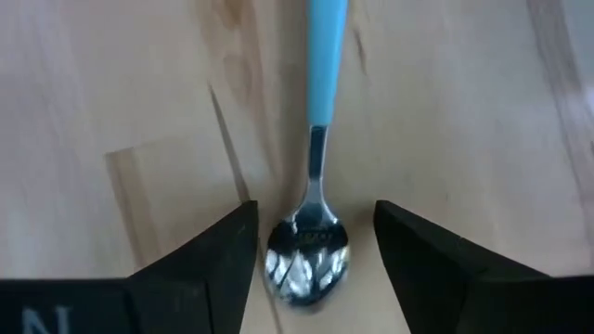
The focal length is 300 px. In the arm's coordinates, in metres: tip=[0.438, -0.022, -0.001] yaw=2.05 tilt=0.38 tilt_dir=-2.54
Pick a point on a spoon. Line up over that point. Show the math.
Spoon: pixel (306, 261)
Spot straight below the gripper: (324, 215)
Gap right in the picture ≈ -0.006 m
Gap up in the picture ≈ -0.015 m
Picture right, in the arm's axes = (cos(yaw), sin(yaw)) = (cos(2.05), sin(2.05)) = (-0.461, 0.887)
Picture up, in the arm's axes = (-sin(yaw), cos(yaw)) = (-0.887, -0.461)
Move = gap right * picture right + gap up * picture up = -0.006 * (-0.461, 0.887) + (-0.015) * (-0.887, -0.461) = (0.016, 0.002) m
Goal = tip + move = (0.438, -0.022) + (0.016, 0.002) = (0.454, -0.020) m
Length of the move = sqrt(0.016^2 + 0.002^2) = 0.016 m
Lined up before the move (within 0.02 m)? 0.016 < 0.02, so yes
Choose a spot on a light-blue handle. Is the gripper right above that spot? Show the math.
Light-blue handle: pixel (322, 60)
Spot straight below the gripper: (324, 215)
Gap right in the picture ≈ -0.001 m
Gap up in the picture ≈ 0.051 m
Picture right, in the arm's axes = (cos(yaw), sin(yaw)) = (cos(2.05), sin(2.05)) = (-0.461, 0.887)
Picture up, in the arm's axes = (-sin(yaw), cos(yaw)) = (-0.887, -0.461)
Move = gap right * picture right + gap up * picture up = -0.001 * (-0.461, 0.887) + 0.051 * (-0.887, -0.461) = (-0.045, -0.024) m
Goal = tip + move = (0.438, -0.022) + (-0.045, -0.024) = (0.393, -0.046) m
Length of the move = sqrt((-0.045)^2 + (-0.024)^2) = 0.051 m
Lined up (within 0.02 m)? 0.051 >= 0.02, so no
